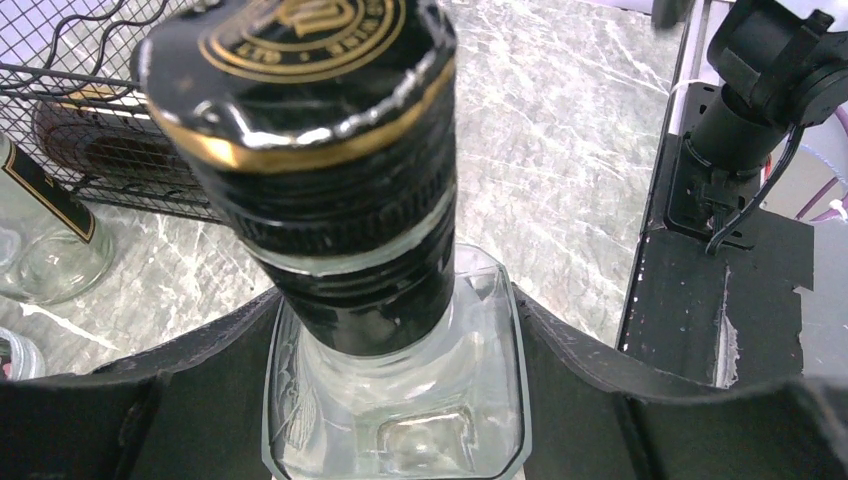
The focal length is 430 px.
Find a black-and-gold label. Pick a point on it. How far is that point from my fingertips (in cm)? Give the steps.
Where the fingertips would meet: pixel (405, 293), depth ≈ 14.9 cm
Black-and-gold label: pixel (290, 40), depth ≈ 5.1 cm
Ahead = object depth - fingertip depth = 5.1 - 14.9 = -9.8 cm
Right of the fingertips ≈ -1.0 cm
Down from the fingertips ≈ -4.1 cm
Distance = sqrt(ahead^2 + right^2 + down^2) = sqrt((-9.8)^2 + (-1.0)^2 + (-4.1)^2) = 10.7 cm
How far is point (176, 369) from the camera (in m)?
0.074
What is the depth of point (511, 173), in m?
0.397
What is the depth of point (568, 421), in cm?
8.8
